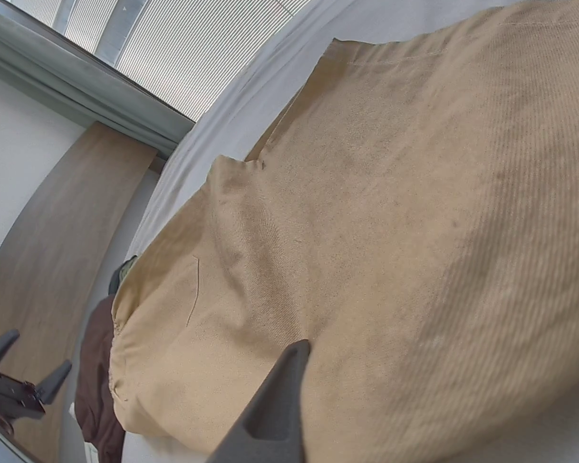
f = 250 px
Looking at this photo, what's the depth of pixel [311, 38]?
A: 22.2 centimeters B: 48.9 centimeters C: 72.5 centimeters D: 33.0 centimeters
D
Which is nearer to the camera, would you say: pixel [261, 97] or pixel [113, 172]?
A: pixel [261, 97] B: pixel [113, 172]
A
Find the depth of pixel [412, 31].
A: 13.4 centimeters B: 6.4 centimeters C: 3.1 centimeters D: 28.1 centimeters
A
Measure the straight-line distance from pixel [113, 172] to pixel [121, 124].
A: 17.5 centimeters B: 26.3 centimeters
B
